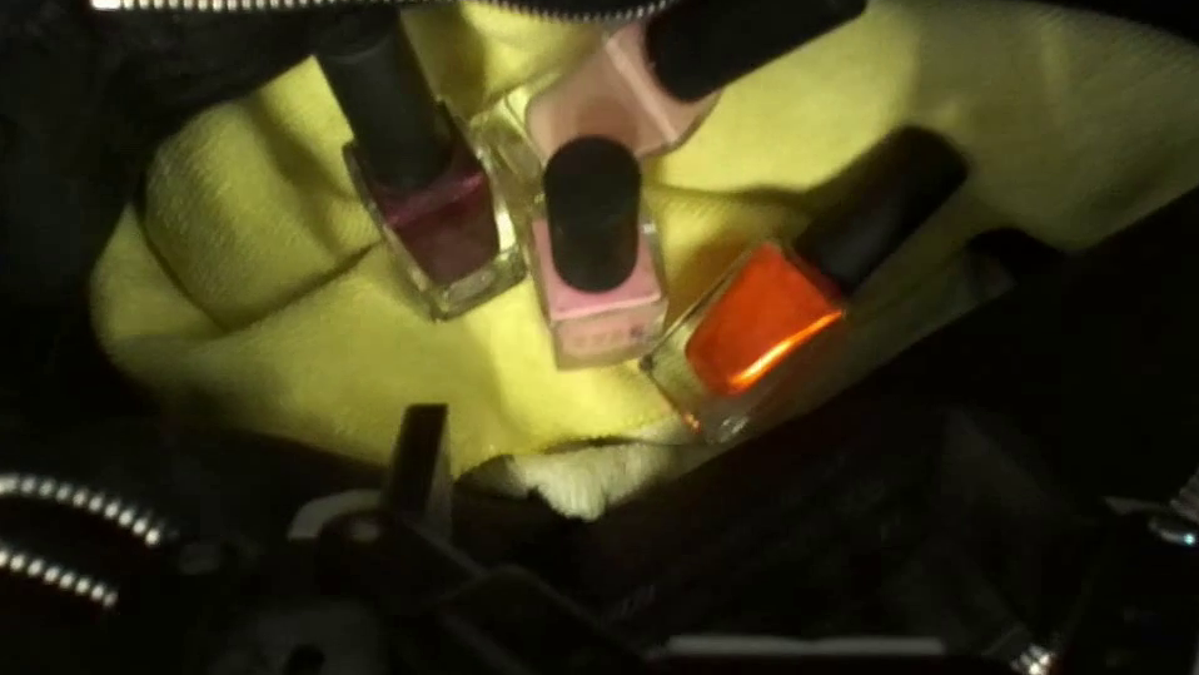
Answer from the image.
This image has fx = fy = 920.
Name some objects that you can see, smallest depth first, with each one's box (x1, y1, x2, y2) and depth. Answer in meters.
- pink nail polish bottle: [315, 9, 524, 319]; 0.191 m
- pink nail polish bottle: [532, 137, 667, 369]; 0.198 m
- orange nail polish bottle: [642, 129, 966, 442]; 0.213 m

